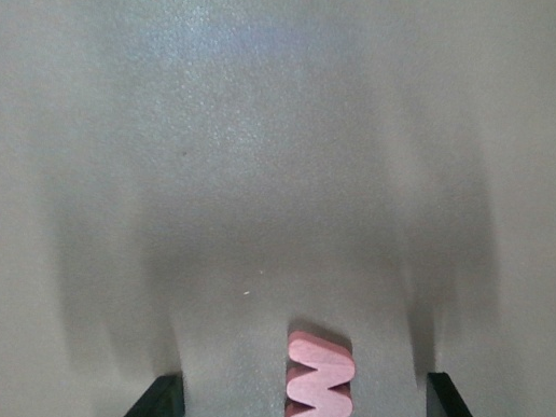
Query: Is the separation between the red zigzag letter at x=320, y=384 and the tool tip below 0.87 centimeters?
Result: No.
